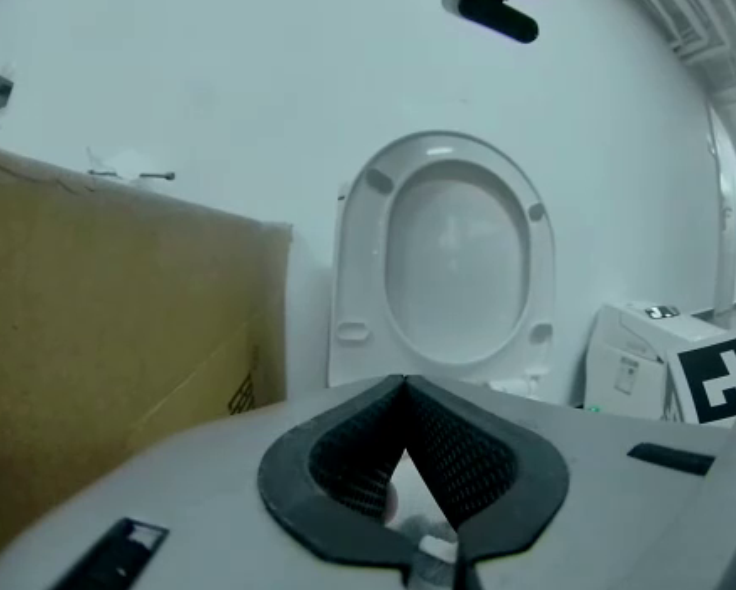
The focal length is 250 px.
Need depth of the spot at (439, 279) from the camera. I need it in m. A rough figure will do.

0.34 m

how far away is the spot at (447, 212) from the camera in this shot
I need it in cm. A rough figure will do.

34 cm

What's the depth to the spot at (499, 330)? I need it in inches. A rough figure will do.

14 in

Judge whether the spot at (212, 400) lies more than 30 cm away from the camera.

No

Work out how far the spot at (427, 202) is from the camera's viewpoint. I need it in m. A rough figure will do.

0.33 m

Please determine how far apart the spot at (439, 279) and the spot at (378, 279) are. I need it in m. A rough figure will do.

0.09 m

